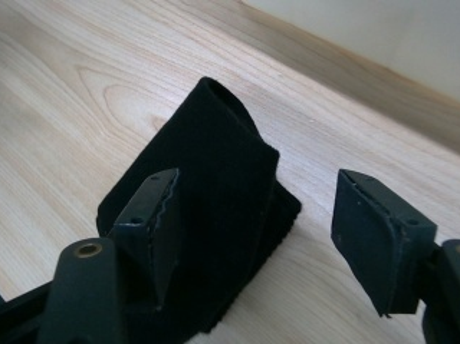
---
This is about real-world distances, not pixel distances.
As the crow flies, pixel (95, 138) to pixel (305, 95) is 12cm.
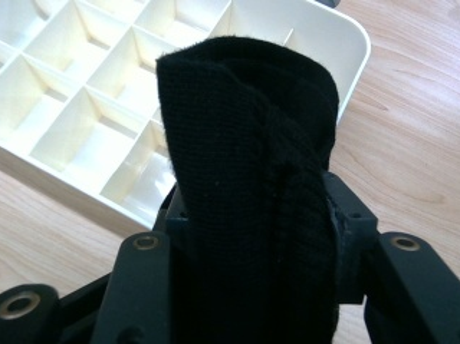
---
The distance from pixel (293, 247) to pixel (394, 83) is 30cm.
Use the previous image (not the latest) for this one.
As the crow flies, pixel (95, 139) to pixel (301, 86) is 12cm.
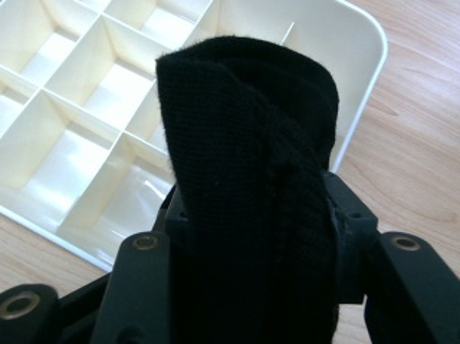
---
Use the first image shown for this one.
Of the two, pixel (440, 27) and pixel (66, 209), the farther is pixel (66, 209).
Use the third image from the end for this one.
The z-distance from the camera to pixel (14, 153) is 20cm.
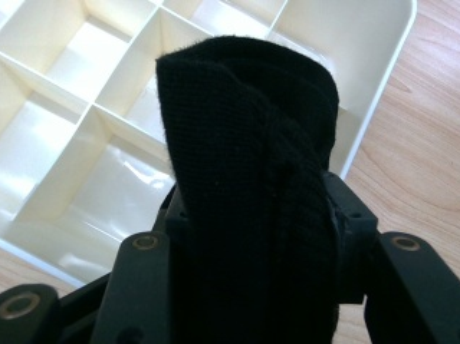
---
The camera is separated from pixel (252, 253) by 6cm.
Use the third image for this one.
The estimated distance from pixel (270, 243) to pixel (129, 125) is 15cm.
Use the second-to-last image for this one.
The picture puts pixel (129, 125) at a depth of 19cm.
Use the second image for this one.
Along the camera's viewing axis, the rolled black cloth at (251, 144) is 6cm out.
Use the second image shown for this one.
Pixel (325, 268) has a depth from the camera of 7cm.
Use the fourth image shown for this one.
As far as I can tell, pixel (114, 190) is 19cm from the camera.
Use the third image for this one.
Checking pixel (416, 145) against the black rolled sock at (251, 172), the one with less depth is the black rolled sock at (251, 172).
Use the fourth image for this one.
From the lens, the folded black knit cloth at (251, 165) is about 6cm away.
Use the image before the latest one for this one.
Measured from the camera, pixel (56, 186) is 22cm away.
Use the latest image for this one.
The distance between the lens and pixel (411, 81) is 24cm.
